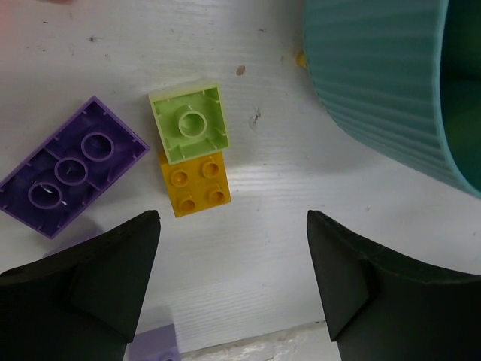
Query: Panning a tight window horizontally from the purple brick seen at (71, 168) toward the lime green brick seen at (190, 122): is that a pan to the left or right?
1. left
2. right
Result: 2.
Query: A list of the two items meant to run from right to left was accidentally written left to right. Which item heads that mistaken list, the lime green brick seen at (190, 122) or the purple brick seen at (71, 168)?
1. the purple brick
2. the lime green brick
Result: 1.
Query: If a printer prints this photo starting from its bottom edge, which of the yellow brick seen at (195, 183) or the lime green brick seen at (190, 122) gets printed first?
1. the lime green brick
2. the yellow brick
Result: 2.
